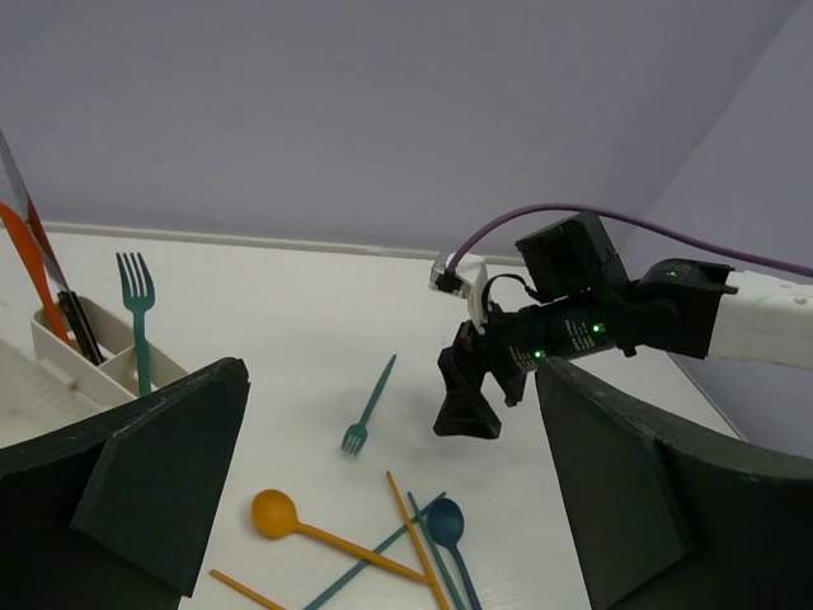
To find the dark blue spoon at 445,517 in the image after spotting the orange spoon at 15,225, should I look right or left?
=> right
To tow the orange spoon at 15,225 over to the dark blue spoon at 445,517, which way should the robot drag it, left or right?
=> right
